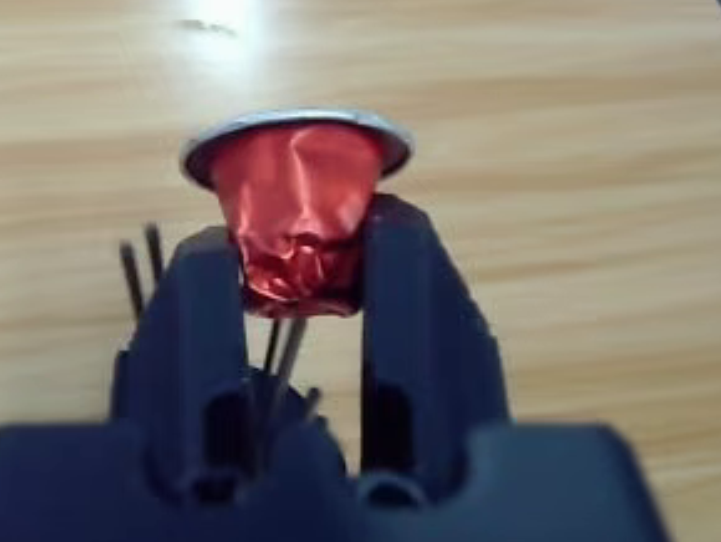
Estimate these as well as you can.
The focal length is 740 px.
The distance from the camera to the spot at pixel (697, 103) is fifty centimetres.
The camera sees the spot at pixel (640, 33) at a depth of fifty-two centimetres.
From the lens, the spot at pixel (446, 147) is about forty-four centimetres away.
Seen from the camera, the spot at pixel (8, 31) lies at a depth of forty-two centimetres.
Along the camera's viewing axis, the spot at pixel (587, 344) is forty-one centimetres out.
